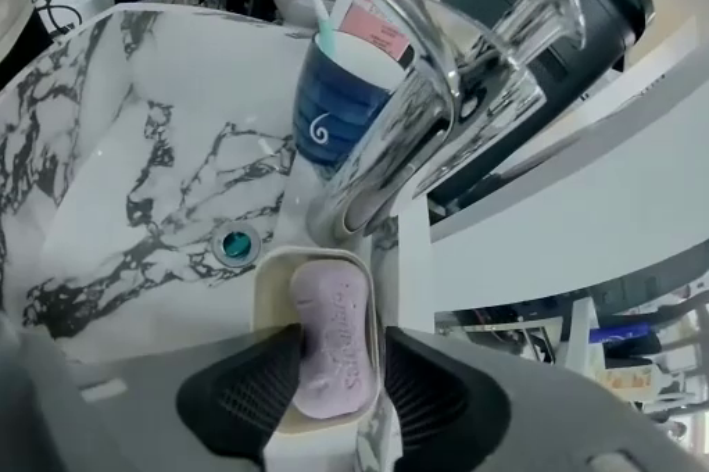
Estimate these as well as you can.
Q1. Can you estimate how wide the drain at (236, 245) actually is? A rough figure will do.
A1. 6cm

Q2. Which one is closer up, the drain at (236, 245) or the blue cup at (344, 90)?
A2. The blue cup

